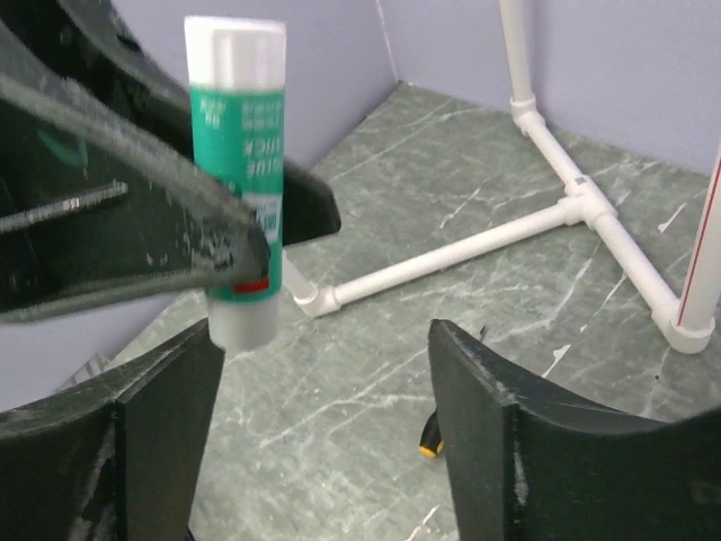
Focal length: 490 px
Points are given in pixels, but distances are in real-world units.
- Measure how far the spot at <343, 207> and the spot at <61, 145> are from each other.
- About 65.4 centimeters apart.
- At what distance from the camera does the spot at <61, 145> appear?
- Estimated at 11.1 centimeters.
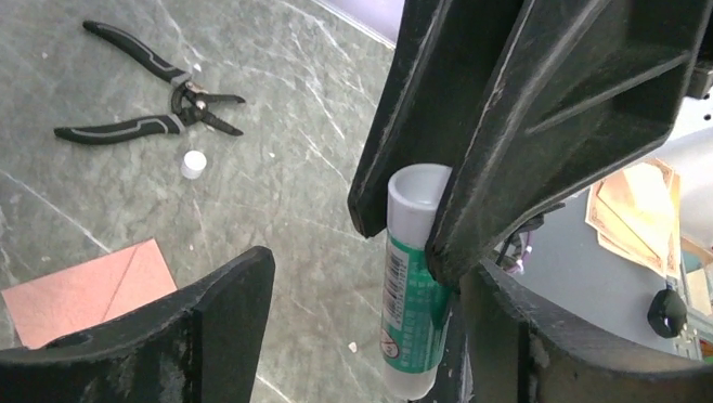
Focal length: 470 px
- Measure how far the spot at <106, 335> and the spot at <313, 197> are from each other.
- About 43.5 centimeters apart.
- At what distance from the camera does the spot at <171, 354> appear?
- Estimated at 8.0 centimeters.
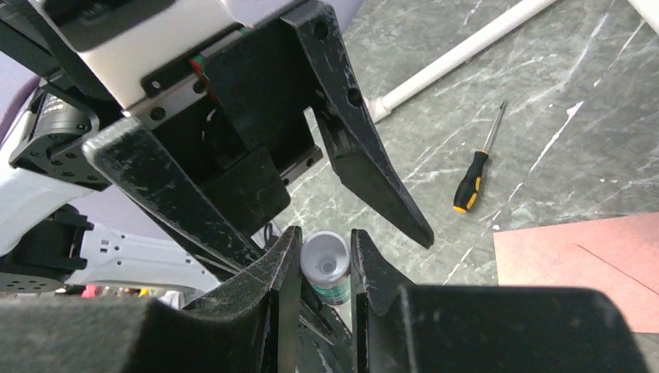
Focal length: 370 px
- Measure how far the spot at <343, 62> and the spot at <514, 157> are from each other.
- About 36.3 centimeters apart.
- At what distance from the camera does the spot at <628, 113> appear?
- Estimated at 37.5 centimeters.
